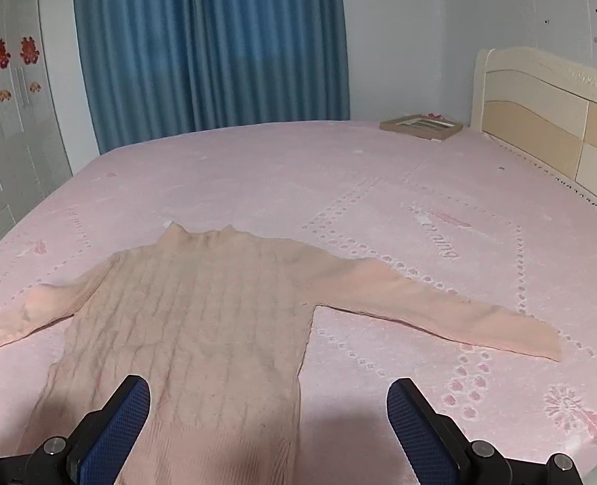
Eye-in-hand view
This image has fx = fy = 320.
| camera distance difference the surface at (480, 107) vs the surface at (461, 288) | 43.6in |
| sensor-to-surface at (262, 384) distance | 12.4in |
| measured depth of the surface at (209, 310) | 16.6in |
| depth at the surface at (193, 262) | 21.1in |
